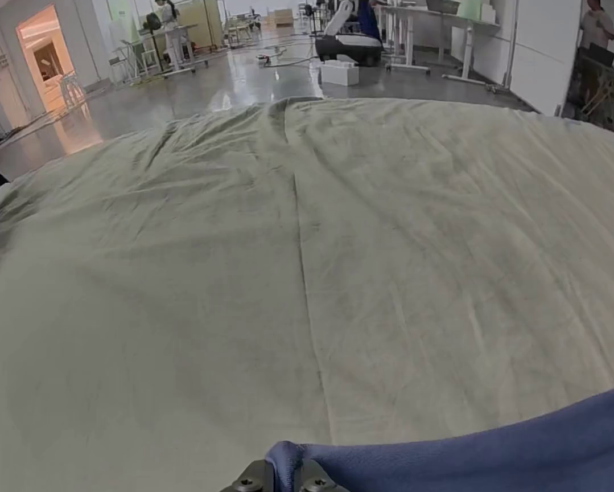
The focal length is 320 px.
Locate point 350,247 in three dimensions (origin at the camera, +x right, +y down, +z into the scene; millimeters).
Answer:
(34, 1, 256)

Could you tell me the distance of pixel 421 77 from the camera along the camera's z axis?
299.8 cm

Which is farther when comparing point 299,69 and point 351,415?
point 299,69

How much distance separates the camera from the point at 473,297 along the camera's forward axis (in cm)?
21.2

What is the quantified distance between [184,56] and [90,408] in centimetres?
605.5

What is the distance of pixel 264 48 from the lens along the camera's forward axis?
4.782 m

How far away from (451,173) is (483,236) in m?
0.115

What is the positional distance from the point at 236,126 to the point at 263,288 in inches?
14.67

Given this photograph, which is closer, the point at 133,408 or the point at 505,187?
the point at 133,408

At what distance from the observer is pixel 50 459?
0.126 metres

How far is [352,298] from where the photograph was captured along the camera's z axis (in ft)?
0.708

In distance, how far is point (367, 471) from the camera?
114 mm

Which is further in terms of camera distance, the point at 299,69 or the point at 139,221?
the point at 299,69

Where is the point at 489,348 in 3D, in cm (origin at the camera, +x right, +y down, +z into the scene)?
(11.8, 5.9, 18.0)

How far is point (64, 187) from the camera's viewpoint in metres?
0.446

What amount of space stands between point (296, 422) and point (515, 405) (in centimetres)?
12.9

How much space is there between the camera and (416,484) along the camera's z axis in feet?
0.365

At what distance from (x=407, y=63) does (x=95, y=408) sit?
4.114 metres

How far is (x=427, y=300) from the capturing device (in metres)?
0.212

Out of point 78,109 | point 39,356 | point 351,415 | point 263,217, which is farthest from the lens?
point 78,109

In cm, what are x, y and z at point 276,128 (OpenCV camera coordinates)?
(-4.4, -18.1, 48.2)

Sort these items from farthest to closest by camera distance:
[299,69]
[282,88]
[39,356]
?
[299,69] → [282,88] → [39,356]

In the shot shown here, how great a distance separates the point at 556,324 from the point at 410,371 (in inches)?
5.04
